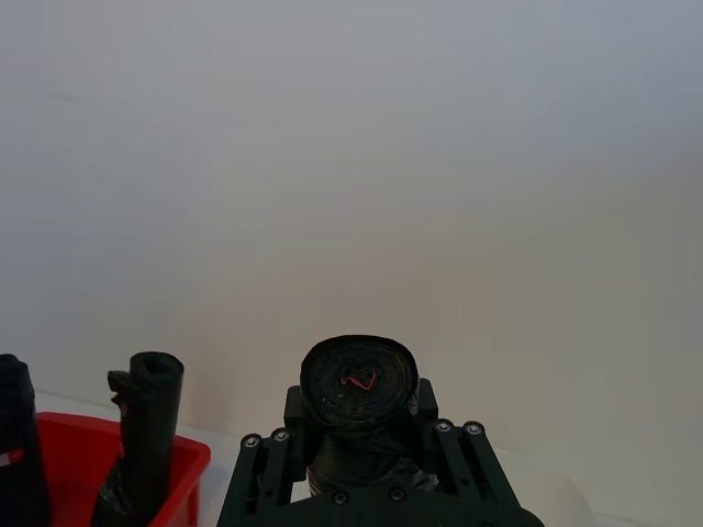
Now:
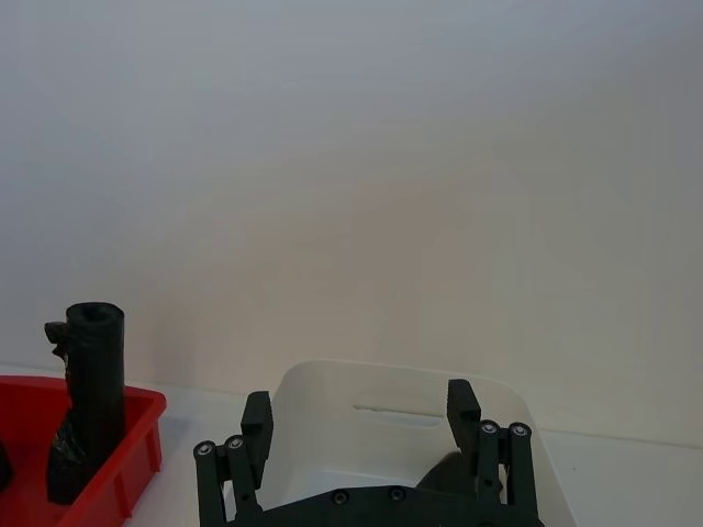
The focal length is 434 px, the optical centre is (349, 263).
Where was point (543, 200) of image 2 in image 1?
[609, 281]
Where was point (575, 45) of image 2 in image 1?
[652, 134]
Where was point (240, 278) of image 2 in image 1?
[290, 331]
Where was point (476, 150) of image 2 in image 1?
[543, 228]
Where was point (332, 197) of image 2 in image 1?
[392, 261]
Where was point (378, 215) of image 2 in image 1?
[437, 283]
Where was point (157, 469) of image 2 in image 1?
[194, 523]
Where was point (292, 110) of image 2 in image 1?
[361, 175]
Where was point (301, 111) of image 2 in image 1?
[370, 177]
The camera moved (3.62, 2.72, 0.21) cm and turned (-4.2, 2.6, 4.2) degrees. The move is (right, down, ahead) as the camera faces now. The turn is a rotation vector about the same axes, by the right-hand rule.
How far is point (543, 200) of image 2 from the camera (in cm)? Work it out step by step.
Same point in image 1: (609, 281)
Lens distortion: small
Without the rotation = (609, 281) rotated by (4.2, -2.6, -4.2) degrees = (583, 231)
Shift in x = 583 − 543 = 40 px
Pixels from centre = 583 − 349 = 234 px
Depth = (focal length × move right − pixels from centre × move ahead) ÷ shift = (434 × 3.62 − 234 × 0.21) ÷ 40 = (1571.08 − 49.14) ÷ 40 = 1521.94 ÷ 40 = 38.0 cm
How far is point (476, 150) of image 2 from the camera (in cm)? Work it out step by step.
Same point in image 1: (543, 228)
Lens distortion: small
Without the rotation = (543, 228) rotated by (4.2, -2.6, -4.2) degrees = (517, 183)
Shift in x = 517 − 476 = 41 px
Pixels from centre = 517 − 349 = 168 px
Depth = (focal length × move right − pixels from centre × move ahead) ÷ shift = (434 × 3.62 − 168 × 0.21) ÷ 41 = (1571.08 − 35.28) ÷ 41 = 1535.8 ÷ 41 = 37.5 cm
